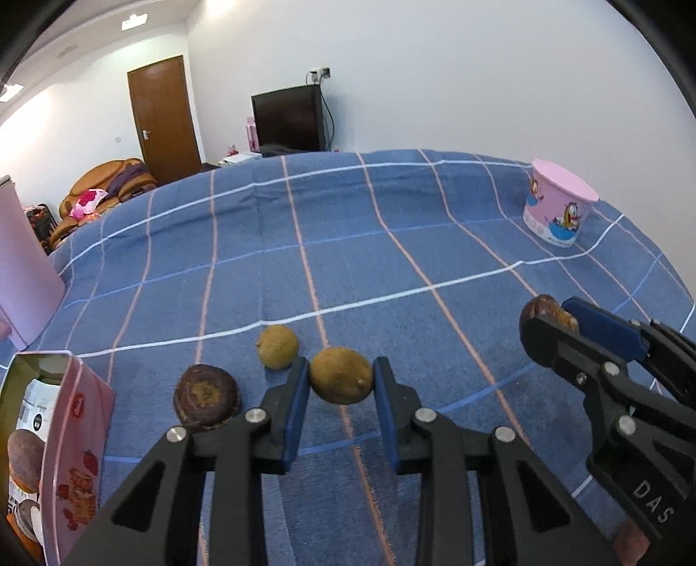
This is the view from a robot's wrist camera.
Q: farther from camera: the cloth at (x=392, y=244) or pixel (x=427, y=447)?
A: the cloth at (x=392, y=244)
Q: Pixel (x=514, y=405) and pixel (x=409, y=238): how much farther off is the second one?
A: about 13.0 cm
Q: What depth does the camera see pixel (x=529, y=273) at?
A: about 20.2 cm
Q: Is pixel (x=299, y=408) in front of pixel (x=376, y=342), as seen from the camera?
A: yes
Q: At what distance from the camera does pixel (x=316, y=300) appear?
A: about 19.6 cm
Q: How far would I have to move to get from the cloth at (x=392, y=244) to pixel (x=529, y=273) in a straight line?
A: about 13.7 cm
